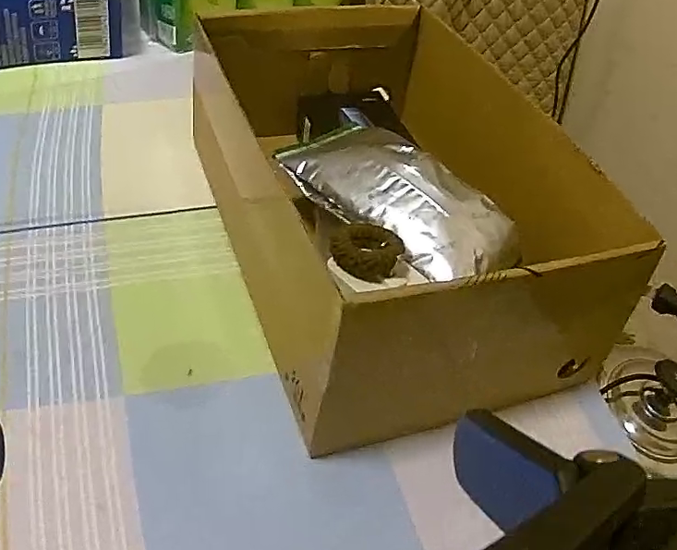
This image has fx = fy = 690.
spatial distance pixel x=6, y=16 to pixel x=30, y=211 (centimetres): 26
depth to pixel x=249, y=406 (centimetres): 42
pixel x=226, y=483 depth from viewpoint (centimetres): 38
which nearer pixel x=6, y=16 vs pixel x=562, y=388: pixel x=562, y=388
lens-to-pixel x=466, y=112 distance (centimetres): 57
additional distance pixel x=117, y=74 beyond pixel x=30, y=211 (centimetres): 17
